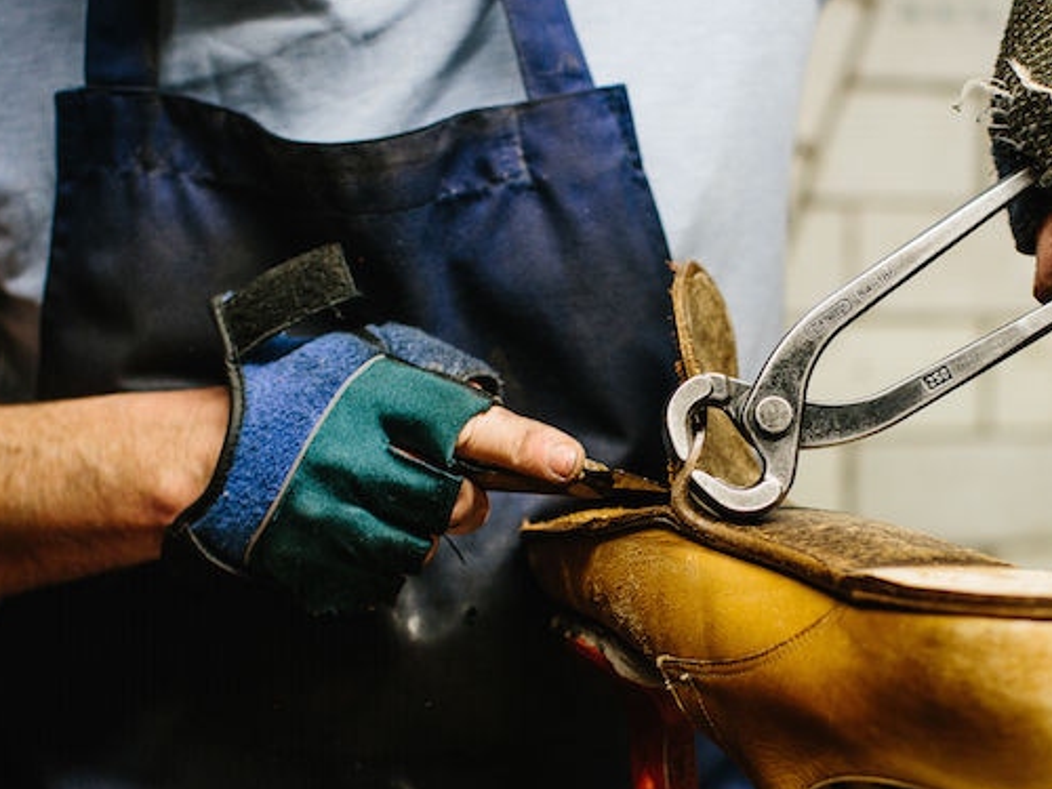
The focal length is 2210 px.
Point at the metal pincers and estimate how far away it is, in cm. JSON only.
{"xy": [804, 344], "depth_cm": 94.7}
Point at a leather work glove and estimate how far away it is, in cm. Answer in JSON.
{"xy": [331, 453], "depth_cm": 95.6}
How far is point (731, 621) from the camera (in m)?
0.88
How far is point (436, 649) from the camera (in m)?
1.09
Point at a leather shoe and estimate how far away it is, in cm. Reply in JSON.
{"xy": [861, 665], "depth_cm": 82.1}
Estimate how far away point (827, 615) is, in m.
0.84
